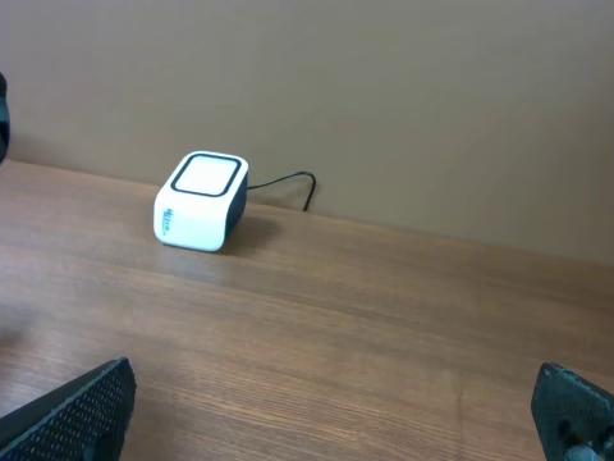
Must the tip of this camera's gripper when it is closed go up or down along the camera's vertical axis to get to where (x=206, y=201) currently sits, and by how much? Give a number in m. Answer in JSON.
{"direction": "up", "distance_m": 0.069}

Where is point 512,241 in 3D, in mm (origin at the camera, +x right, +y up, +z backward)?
(304, -16, -593)

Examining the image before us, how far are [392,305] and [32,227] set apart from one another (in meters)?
0.444

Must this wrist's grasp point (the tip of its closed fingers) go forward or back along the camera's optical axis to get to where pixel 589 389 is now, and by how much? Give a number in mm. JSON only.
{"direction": "back", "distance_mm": 21}

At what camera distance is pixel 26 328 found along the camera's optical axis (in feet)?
1.206

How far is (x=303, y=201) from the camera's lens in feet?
2.115

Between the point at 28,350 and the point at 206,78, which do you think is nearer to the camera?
the point at 28,350

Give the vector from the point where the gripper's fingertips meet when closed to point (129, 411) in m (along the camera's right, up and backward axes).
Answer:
(-0.047, -0.007, -0.003)

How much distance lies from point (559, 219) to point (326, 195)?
33.7 cm

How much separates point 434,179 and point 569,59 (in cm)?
21.9

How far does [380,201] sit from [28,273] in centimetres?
44.0

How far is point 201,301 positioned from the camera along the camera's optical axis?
422 millimetres

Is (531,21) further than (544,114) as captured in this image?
No

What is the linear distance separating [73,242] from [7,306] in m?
0.123

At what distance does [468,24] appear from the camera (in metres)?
0.493

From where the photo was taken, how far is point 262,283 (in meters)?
0.460

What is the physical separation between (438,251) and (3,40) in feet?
2.351

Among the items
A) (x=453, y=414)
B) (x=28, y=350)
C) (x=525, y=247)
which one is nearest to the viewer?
(x=453, y=414)

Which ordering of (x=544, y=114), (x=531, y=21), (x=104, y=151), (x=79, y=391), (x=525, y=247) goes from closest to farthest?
(x=79, y=391) → (x=531, y=21) → (x=544, y=114) → (x=525, y=247) → (x=104, y=151)

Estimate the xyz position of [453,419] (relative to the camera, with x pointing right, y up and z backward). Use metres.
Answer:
(0.114, -0.146, -0.313)

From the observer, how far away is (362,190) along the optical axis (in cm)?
61.4

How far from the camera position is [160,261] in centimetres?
48.0

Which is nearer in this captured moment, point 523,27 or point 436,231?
point 523,27

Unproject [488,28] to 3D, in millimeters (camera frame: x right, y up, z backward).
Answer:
(222, 247, -490)

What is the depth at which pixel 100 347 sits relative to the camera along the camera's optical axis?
1.160 ft

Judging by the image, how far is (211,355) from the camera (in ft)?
1.166

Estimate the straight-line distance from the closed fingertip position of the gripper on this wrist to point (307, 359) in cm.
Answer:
27.7
